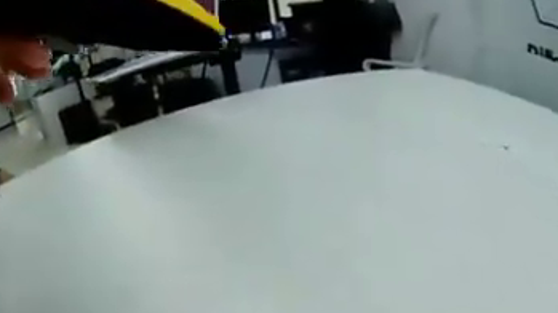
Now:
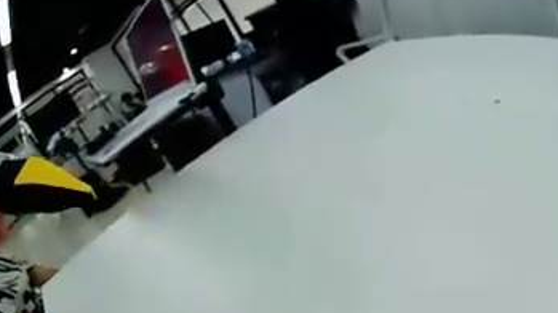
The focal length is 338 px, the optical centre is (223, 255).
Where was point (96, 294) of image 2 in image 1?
[50, 201]
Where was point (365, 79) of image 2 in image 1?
[382, 89]
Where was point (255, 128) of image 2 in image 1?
[266, 95]
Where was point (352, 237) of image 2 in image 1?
[322, 211]
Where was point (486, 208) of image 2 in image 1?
[465, 229]
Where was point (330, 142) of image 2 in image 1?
[327, 128]
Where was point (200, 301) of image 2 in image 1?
[148, 228]
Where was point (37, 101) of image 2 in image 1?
hidden
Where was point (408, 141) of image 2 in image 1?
[405, 150]
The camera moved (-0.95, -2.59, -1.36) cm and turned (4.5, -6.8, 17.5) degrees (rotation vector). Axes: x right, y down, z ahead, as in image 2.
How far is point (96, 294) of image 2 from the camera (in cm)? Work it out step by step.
Same point in image 1: (50, 201)
Lens distortion: too large to triangulate
Estimated depth: about 39.3 cm
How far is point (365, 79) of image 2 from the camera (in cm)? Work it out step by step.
Same point in image 1: (382, 89)
Lens distortion: too large to triangulate
Estimated depth: about 58.8 cm
